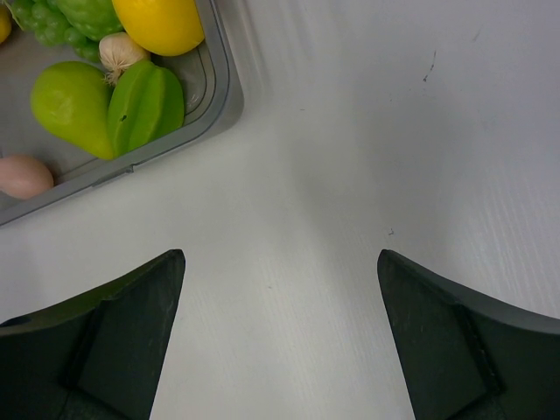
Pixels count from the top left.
Q: Trimming the image upward from its lower edge, which of the green fruit at column 71, row 94 or the pink egg at column 26, row 178 is the first to be trimmed off?
Options: the pink egg | the green fruit
A: the pink egg
Q: If the gripper is at the image centre, which way, left or right, must it move in the image to get away from the green fruit at column 71, row 94?
Options: right | left
A: right
